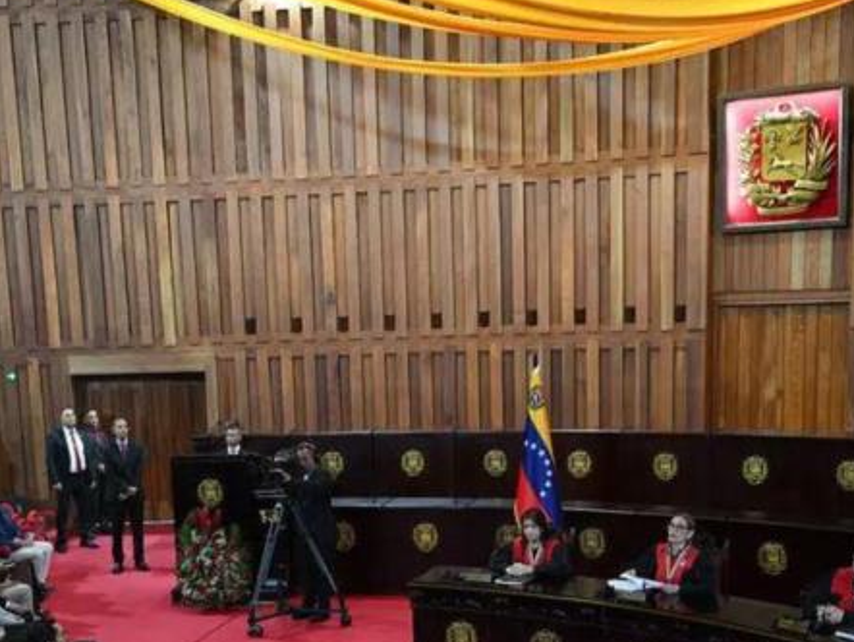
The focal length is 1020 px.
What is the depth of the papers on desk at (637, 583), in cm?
585.9
